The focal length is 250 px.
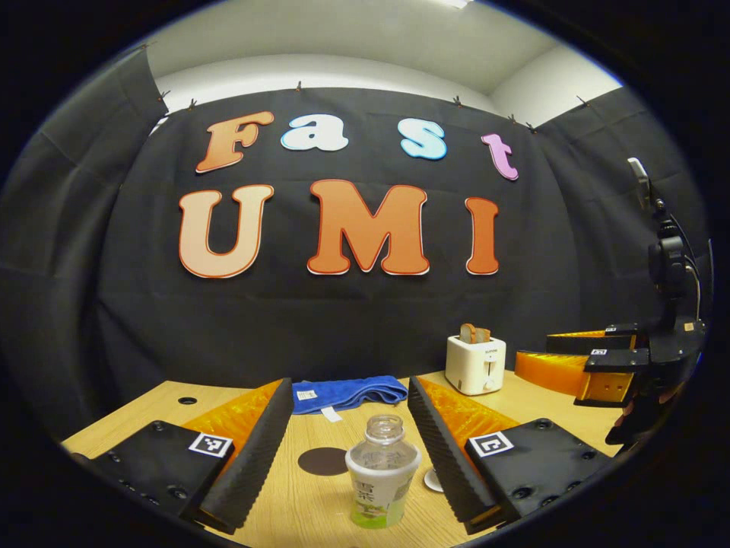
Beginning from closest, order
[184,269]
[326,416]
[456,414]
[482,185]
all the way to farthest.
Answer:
[456,414] < [326,416] < [184,269] < [482,185]

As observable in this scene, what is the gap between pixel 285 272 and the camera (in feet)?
2.002

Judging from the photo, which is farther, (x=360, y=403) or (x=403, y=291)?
(x=403, y=291)

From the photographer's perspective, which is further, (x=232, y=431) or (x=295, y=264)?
(x=295, y=264)

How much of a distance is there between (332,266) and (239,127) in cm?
72.4

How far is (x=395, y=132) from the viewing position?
751 mm

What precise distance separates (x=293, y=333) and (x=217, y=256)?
0.317m

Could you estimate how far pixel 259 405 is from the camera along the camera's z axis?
0.100 meters

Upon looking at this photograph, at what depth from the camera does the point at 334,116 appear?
0.748 meters

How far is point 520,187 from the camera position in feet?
2.748

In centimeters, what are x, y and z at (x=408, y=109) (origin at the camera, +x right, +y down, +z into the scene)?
(19.9, -78.4, 79.0)

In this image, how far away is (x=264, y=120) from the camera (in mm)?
701

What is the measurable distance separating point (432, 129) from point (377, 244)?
629mm

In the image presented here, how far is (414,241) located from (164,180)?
2.877 feet

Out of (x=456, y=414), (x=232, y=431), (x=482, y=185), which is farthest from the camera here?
(x=482, y=185)

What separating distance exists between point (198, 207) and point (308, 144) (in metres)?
0.420

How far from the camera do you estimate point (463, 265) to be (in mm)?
740

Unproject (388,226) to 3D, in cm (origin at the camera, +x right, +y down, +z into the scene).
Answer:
(6.7, -15.4, 68.1)

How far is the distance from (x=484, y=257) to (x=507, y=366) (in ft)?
1.520

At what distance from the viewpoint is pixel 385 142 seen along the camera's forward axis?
0.733 metres

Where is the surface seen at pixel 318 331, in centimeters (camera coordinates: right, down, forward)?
(-12.4, 17.7, 63.6)

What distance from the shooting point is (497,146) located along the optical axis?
0.830 metres
